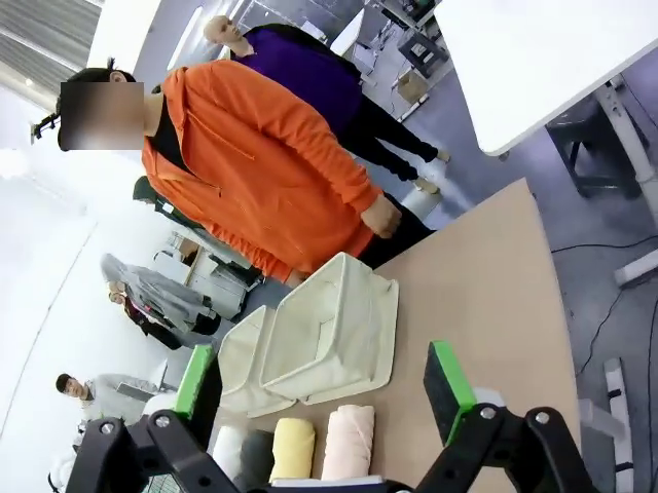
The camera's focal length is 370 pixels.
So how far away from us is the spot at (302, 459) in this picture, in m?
About 0.624 m.
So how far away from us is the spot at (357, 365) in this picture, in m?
About 0.579 m.
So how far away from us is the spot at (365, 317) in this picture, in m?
About 0.626 m.
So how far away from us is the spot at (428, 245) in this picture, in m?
About 0.694 m.
